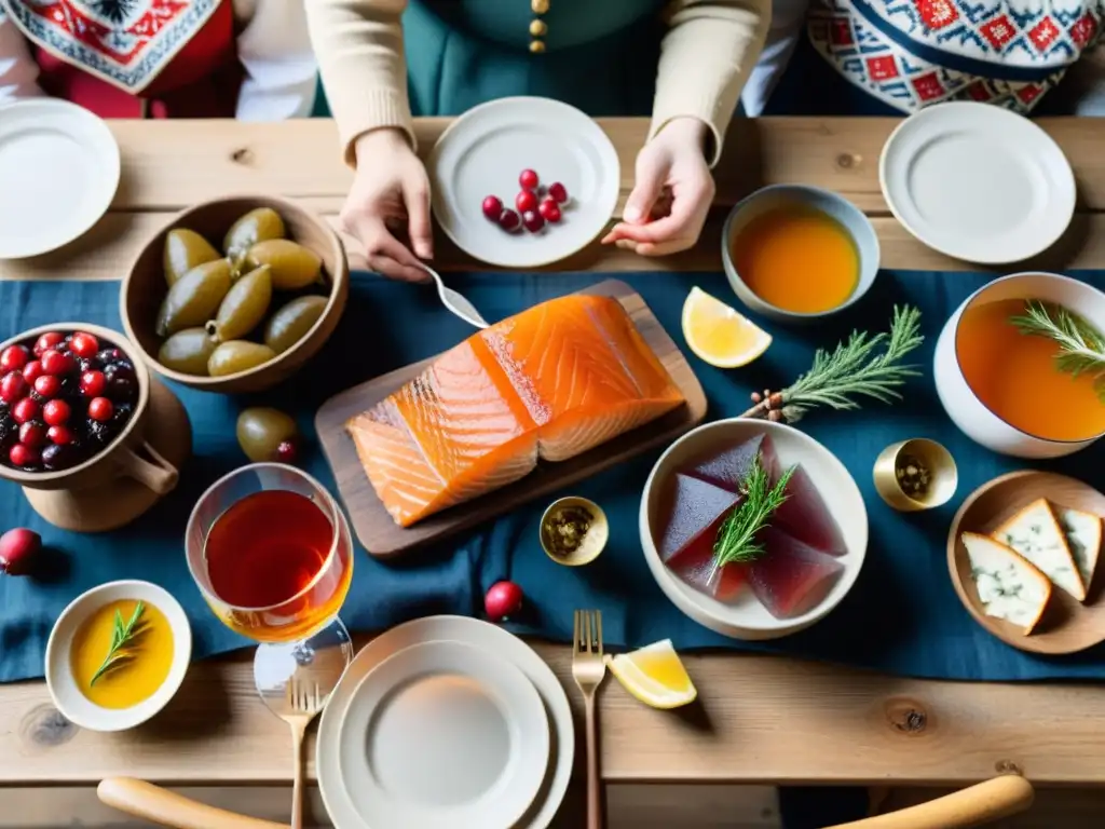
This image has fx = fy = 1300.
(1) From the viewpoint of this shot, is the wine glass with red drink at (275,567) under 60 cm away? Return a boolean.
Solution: False
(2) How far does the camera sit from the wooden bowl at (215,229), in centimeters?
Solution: The z-distance from the camera to the wooden bowl at (215,229) is 112.5 cm.
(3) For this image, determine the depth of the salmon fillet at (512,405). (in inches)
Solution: The salmon fillet at (512,405) lies at roughly 42.8 in from the camera.
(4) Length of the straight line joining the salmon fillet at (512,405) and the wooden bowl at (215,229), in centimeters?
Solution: The estimated distance from the wooden bowl at (215,229) to the salmon fillet at (512,405) is 30.4 cm.
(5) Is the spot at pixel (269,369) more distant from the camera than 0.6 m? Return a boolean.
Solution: True
